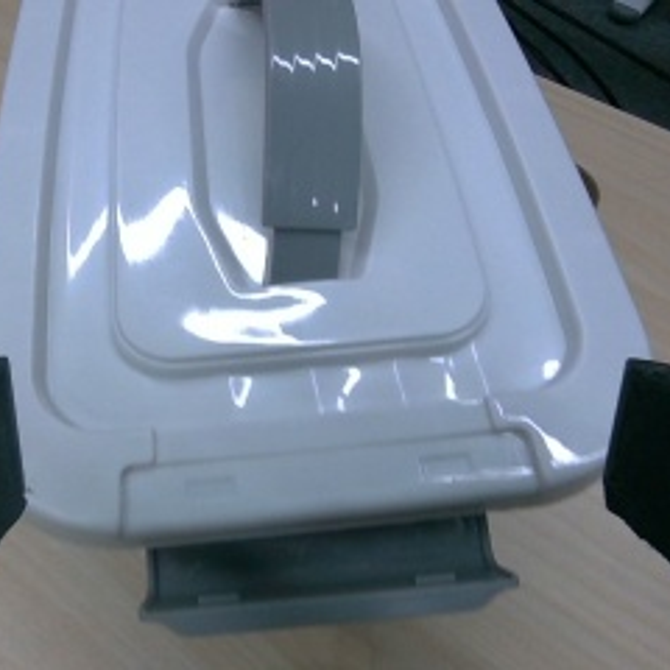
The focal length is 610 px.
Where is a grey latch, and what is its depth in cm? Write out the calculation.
Position in the image: (325, 579)
Edge pixels: (147, 597), (496, 558)
Size in pixels = √((496 - 147)² + (597 - 558)²) = 351 px
True size ≈ 8.8 cm
Distance from the camera = focal length · true size / size in pixels = 610 · 8.8 / 351 = 15.3 cm
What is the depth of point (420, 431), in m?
0.142
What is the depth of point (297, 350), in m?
0.150
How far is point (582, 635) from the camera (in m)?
0.237
